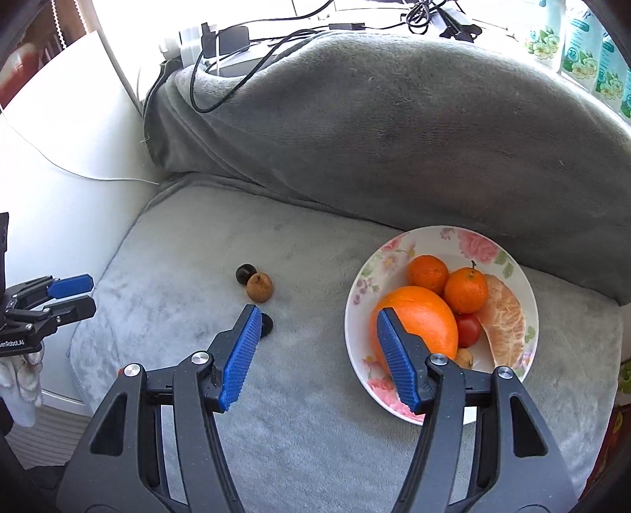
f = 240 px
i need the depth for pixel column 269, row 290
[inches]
Approximately 9.3 inches

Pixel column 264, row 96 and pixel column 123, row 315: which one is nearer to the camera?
Pixel column 264, row 96

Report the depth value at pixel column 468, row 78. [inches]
Approximately 4.1 inches

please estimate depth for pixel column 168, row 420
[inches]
Approximately 7.0 inches

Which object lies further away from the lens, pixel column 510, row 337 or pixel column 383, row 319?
Pixel column 510, row 337

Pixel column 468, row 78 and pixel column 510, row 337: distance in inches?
Approximately 7.5 inches

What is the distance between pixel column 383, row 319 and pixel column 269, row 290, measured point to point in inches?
Approximately 6.0 inches

